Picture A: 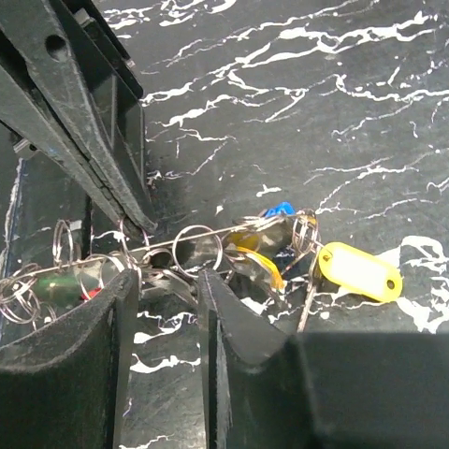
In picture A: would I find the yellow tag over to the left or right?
right

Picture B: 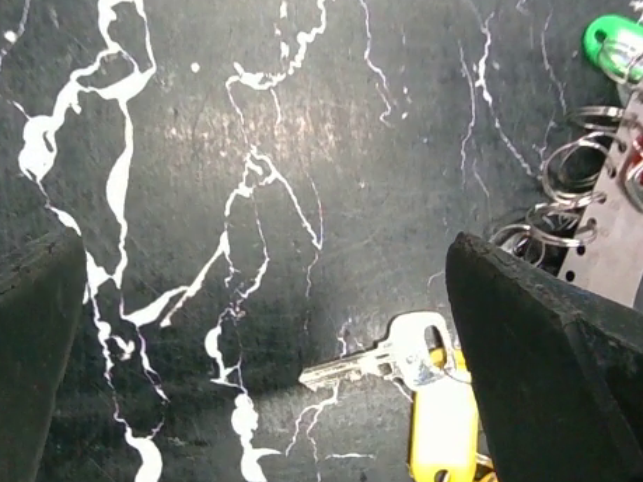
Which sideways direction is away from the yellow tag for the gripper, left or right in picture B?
left

